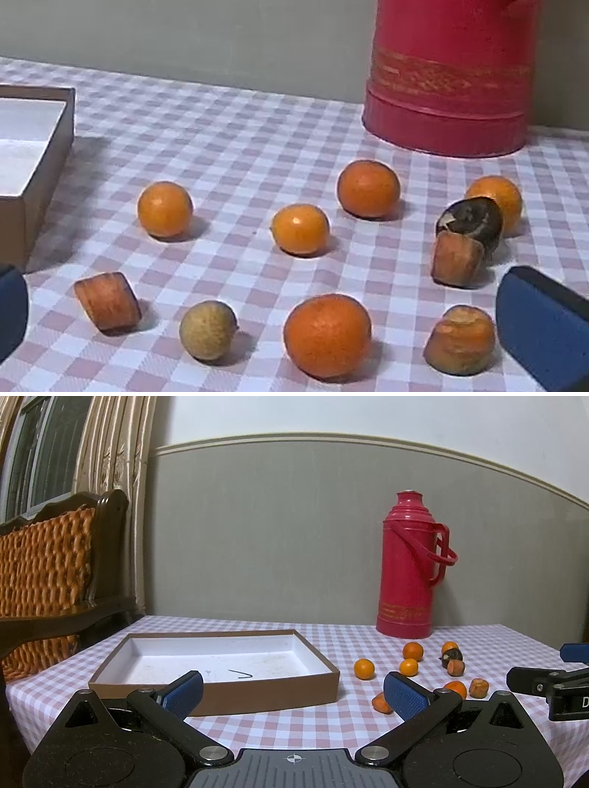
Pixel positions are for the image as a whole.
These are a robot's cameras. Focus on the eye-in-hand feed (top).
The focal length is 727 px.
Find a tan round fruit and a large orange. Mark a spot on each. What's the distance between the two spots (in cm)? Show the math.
Tan round fruit: at (207, 330), depth ≈ 30.6 cm
Large orange: at (327, 336), depth ≈ 29.7 cm
Gap across the image ≈ 5.2 cm
Depth gap = 30.6 - 29.7 = 0.9 cm
Total distance = √(gap across the image² + depth gap²) = √(5.2² + 0.9²) = 5.3 cm
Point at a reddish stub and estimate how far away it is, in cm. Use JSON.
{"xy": [108, 302], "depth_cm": 32.1}
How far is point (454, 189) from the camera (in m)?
0.530
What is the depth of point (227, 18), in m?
0.785
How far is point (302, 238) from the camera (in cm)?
41.2
